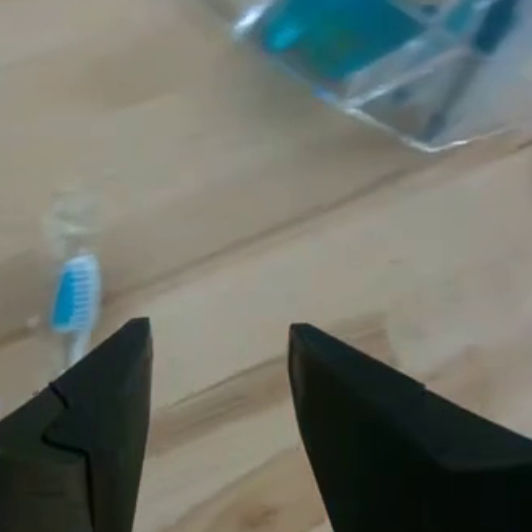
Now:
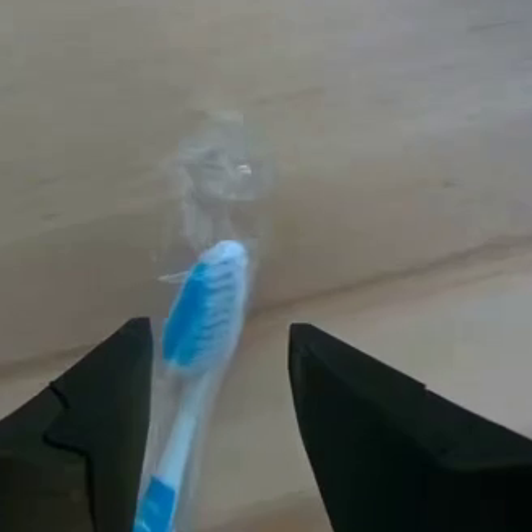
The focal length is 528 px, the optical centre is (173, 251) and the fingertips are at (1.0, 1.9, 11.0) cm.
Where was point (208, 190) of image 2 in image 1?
[68, 229]
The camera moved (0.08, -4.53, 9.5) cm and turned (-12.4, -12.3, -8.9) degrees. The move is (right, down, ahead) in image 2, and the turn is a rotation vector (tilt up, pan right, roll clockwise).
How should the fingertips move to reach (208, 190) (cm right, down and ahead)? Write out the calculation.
Match in image 1: (68, 229)
Lens distortion: small
Without the rotation = (68, 229) rotated by (12.4, 12.3, 8.9) degrees = (195, 106)
Disparity in y = 106 − 190 = -84 px
Pixels from centre = 106 − 251 = -145 px
Depth = (focal length × move down − pixels from centre × move ahead) / disparity = (528 × (-4.53) − (-145) × 9.5) / (-84) = (-2391.84 − (-1377.5)) / (-84) = -1014.34 / (-84) = 12.1 cm
Right of the camera = (x − centre x) × depth / focal length = (208 − 173) × 12.1 / 528 = 0.8 cm
Down from the camera = (y − centre y) × depth / focal length = (190 − 251) × 12.1 / 528 = -1.4 cm
Offset = (right, down, depth) − fingertips = (0.8, -1.4, 12.1) − (1.0, 1.9, 11.0) = (-0.2, -3.3, 1.1) cm
Would the fingertips close on that exact spot? no
